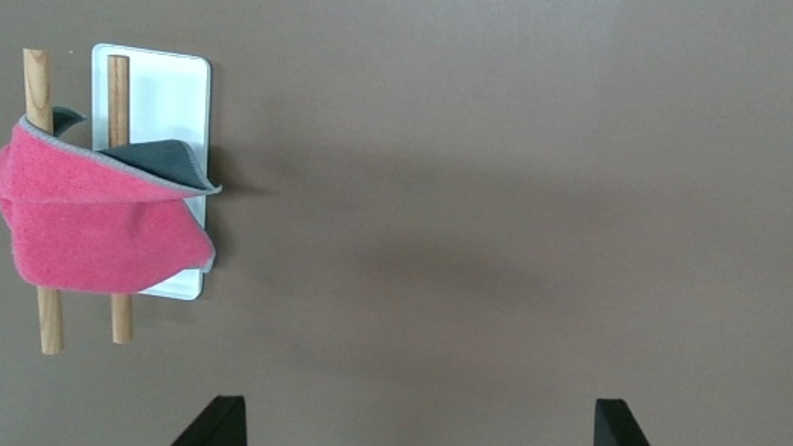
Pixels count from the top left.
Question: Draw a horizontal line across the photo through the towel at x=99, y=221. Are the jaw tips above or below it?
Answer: The jaw tips appear below the towel at x=99, y=221 in the photo.

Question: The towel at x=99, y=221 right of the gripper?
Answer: no

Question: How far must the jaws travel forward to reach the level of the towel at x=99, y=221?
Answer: I'd say 293 millimeters.

